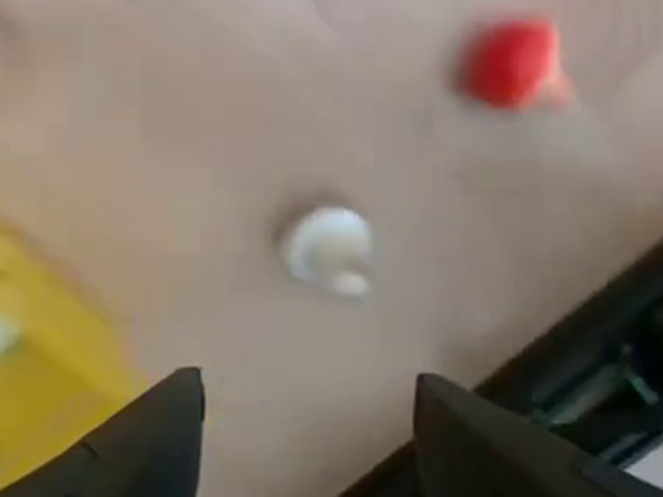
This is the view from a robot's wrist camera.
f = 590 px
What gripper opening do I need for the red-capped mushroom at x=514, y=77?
2.8 cm

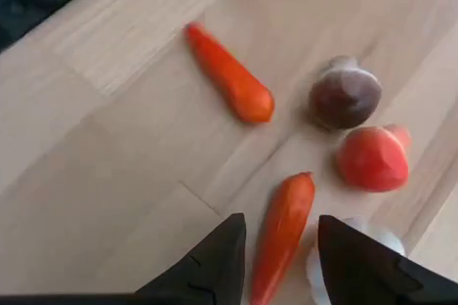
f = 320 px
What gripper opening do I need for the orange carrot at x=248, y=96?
1.3 cm

